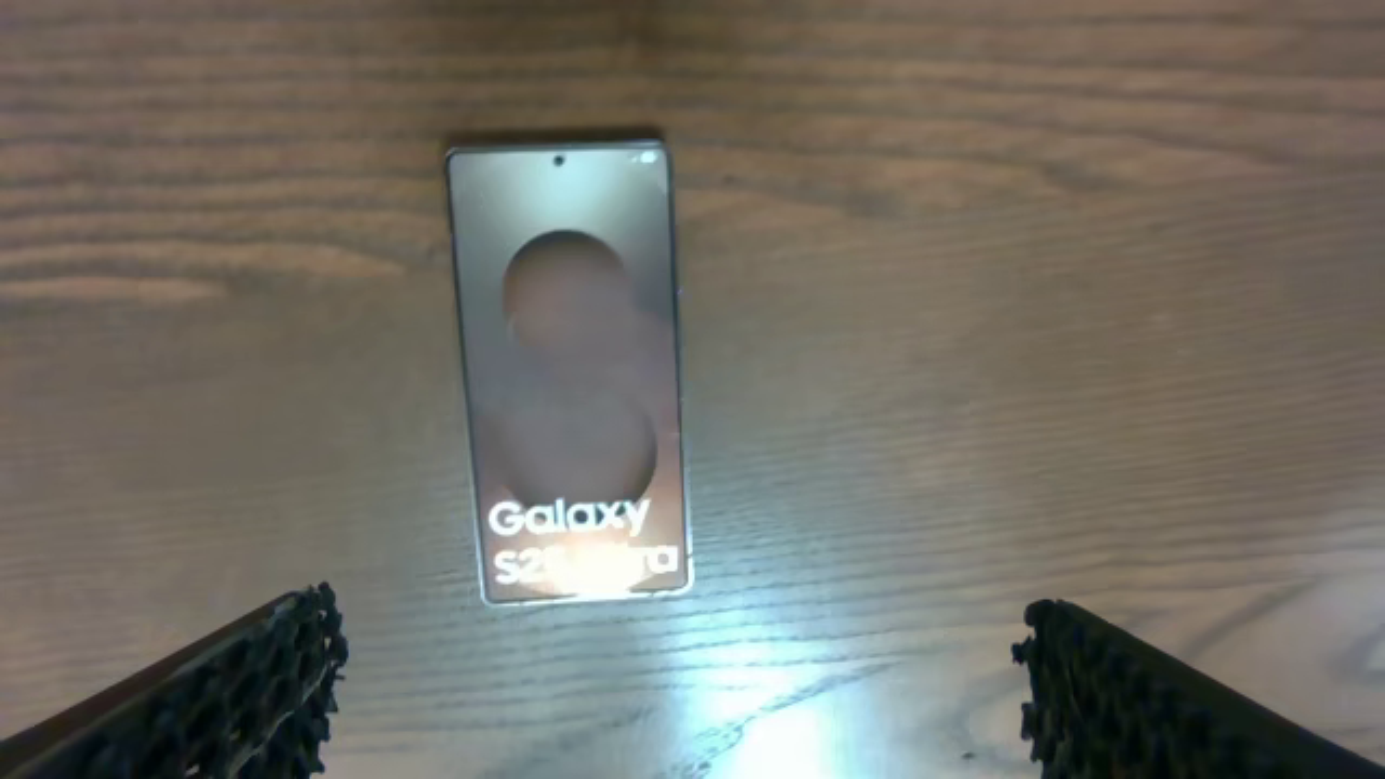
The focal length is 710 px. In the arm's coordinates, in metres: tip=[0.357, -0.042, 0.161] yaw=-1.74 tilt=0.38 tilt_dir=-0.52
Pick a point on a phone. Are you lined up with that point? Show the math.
Phone: pixel (565, 269)
Where the gripper would land: (634, 436)
Offset right in the picture ≈ -0.024 m
Offset up in the picture ≈ 0.059 m
Picture right, in the arm's axes = (cos(yaw), sin(yaw)) = (cos(-1.74), sin(-1.74)) = (-0.168, -0.986)
Picture up, in the arm's axes = (-sin(yaw), cos(yaw)) = (0.986, -0.168)
Move = offset right × picture right + offset up × picture up = -0.024 × (-0.168, -0.986) + 0.059 × (0.986, -0.168) = (0.062, 0.014) m
Goal = tip + move = (0.357, -0.042) + (0.062, 0.014) = (0.419, -0.028) m
Length of the move = √(0.062² + 0.014²) = 0.064 m
Lined up (within 0.02 m)? 0.064 ≥ 0.02, so no
